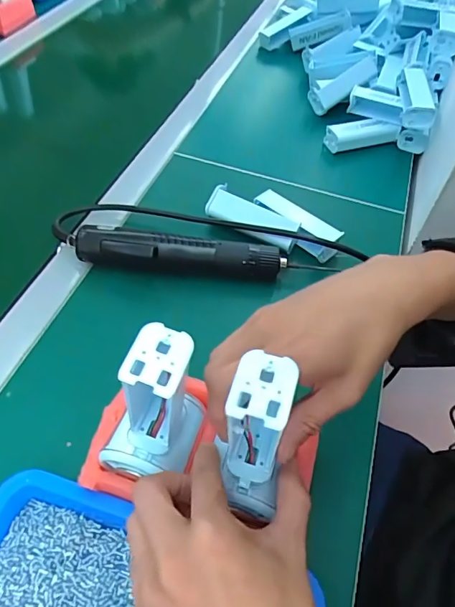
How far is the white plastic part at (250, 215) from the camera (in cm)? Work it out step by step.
Opposite edges: (208, 199), (294, 243)
Real span across the view ≈ 10.0 cm
Apparent span = √((294 − 208)² + (243 − 199)²) = 97 px
Focal length ≈ 440 px
Distance = focal length × real span / apparent span = 440 × 10.0 / 97 = 45.4 cm
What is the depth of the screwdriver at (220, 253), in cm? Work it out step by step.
Opposite edges: (73, 239), (335, 270)
Real span across the view ≈ 25.6 cm
Apparent span = √((335 − 73)² + (270 − 239)²) = 264 px
Distance = focal length × real span / apparent span = 440 × 25.6 / 264 = 42.7 cm
